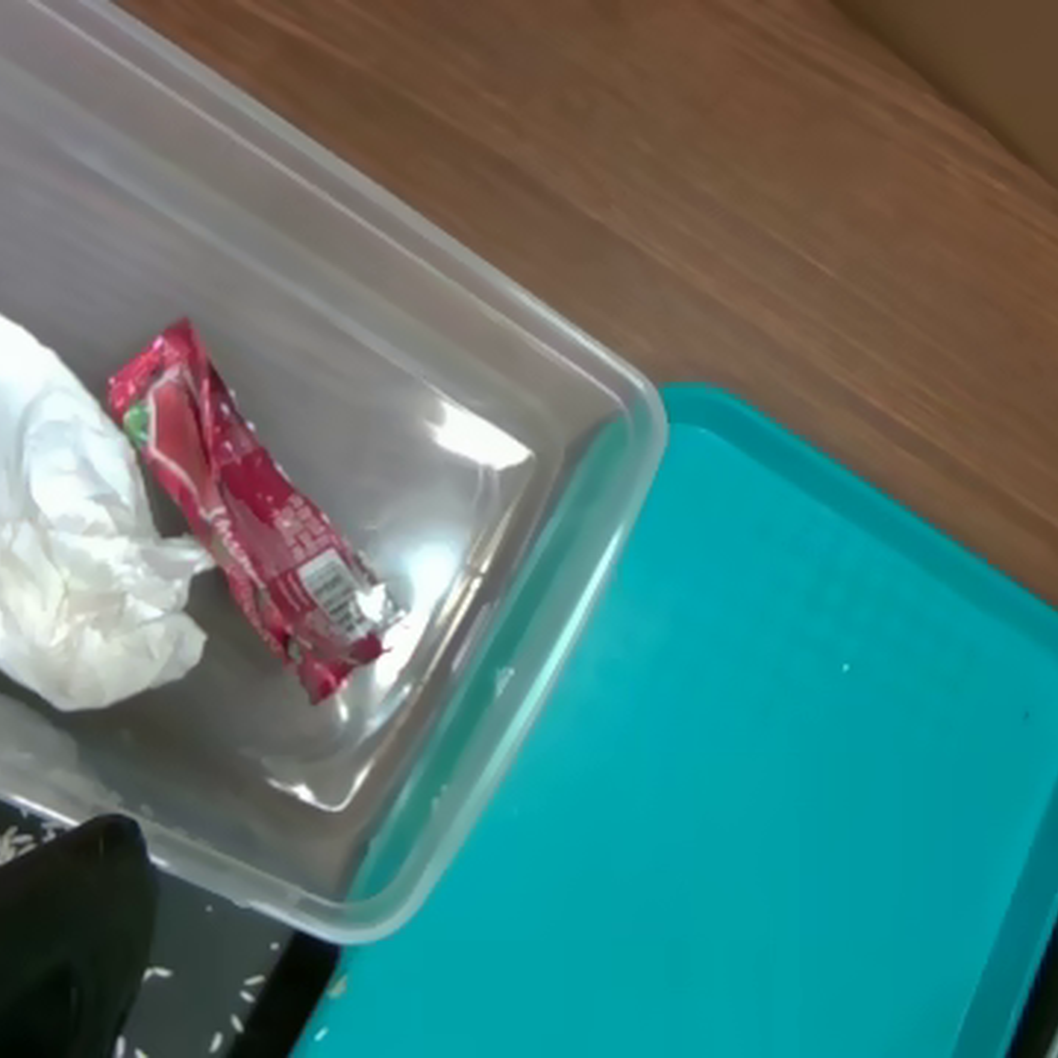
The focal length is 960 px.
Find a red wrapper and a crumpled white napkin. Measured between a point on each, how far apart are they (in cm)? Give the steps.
Red wrapper: pixel (248, 515), depth ≈ 32.0 cm
Crumpled white napkin: pixel (10, 498), depth ≈ 29.2 cm
Difference across the image ≈ 6.3 cm
Depth difference = 32.0 − 29.2 = 2.8 cm
Straight-line distance = √(difference across the image² + depth difference²) = √(6.3² + 2.8²) = 6.9 cm
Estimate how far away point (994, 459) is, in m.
0.469
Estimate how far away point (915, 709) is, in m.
0.440
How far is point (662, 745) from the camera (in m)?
0.398
